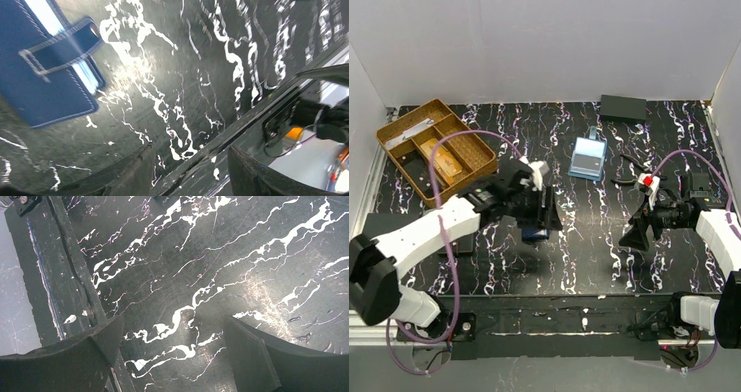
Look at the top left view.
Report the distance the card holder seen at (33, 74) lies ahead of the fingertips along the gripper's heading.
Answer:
Around 56 millimetres to go.
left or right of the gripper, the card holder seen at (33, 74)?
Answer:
For the card holder seen at (33, 74), it's left.
